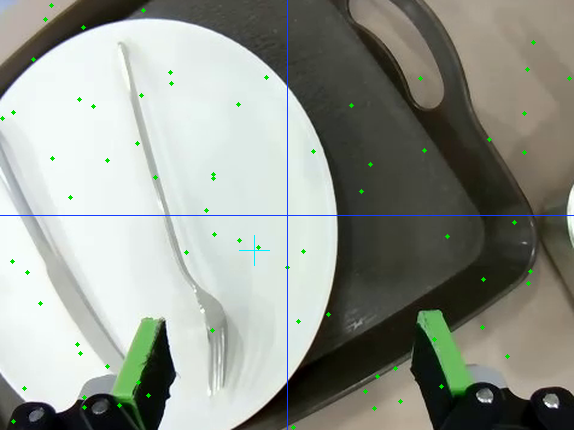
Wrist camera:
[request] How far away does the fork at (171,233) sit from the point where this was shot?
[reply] 22.8cm
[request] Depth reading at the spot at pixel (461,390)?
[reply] 9.7cm
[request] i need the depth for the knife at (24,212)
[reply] 23.9cm
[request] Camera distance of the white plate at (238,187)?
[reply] 22.5cm
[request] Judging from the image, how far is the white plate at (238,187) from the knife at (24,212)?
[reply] 13.9cm
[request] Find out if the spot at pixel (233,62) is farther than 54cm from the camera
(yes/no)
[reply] no
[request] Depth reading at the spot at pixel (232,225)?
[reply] 22.4cm
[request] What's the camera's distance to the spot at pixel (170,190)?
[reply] 23.1cm
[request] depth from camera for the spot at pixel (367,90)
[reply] 24.0cm
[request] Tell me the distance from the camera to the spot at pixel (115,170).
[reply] 23.9cm
